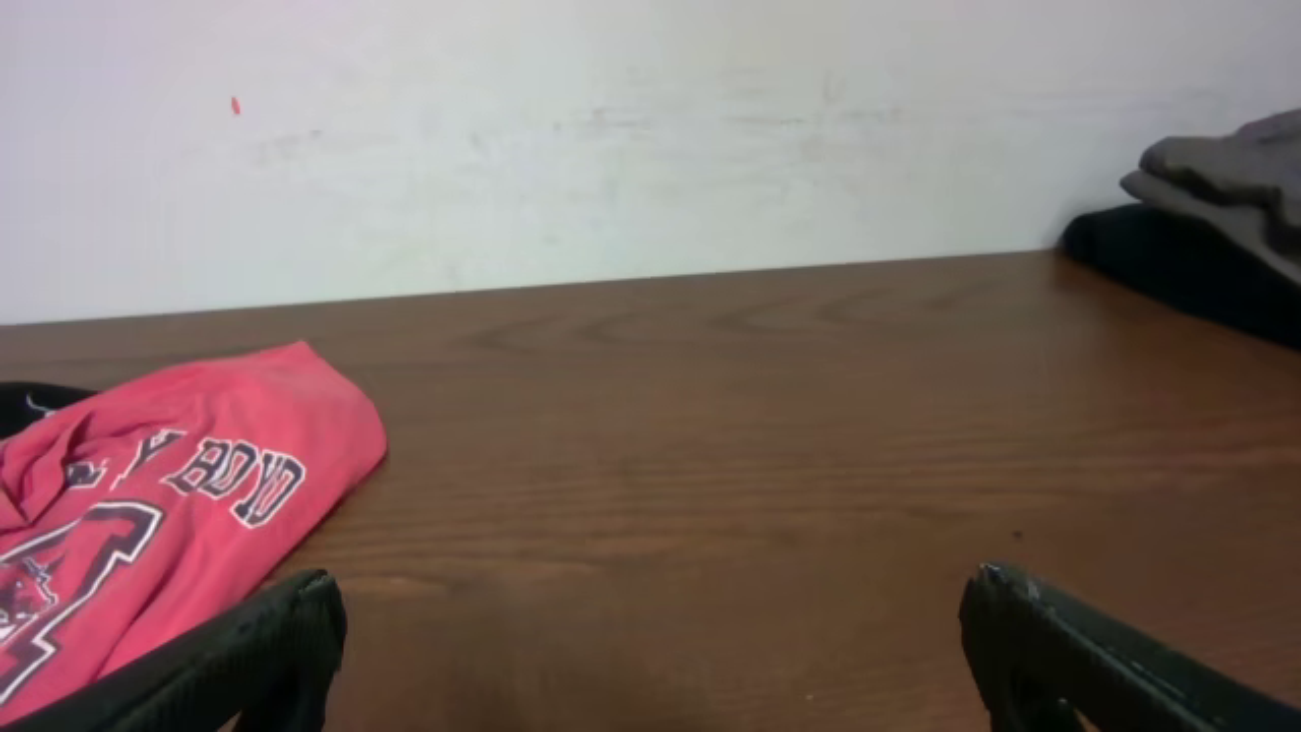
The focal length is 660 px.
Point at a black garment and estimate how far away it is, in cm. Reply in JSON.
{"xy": [1163, 253], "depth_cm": 57.9}
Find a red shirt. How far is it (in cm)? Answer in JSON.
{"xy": [173, 478], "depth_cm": 35.3}
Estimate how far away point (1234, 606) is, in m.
0.304
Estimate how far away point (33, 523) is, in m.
0.332
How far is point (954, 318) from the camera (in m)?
0.562
